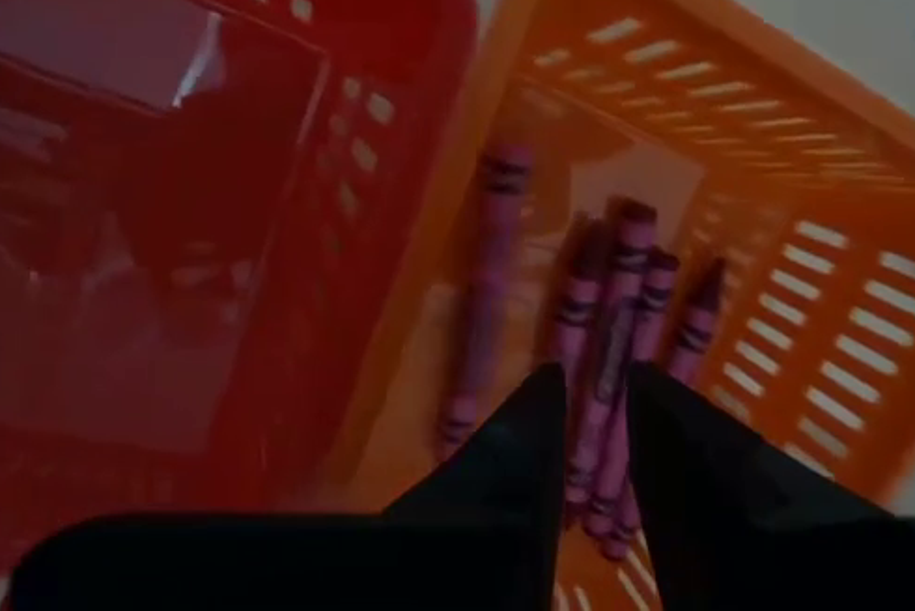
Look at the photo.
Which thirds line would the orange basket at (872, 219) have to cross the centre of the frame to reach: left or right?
Left
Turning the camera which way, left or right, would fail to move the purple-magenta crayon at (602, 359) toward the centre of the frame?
Left
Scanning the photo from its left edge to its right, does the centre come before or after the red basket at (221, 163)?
After
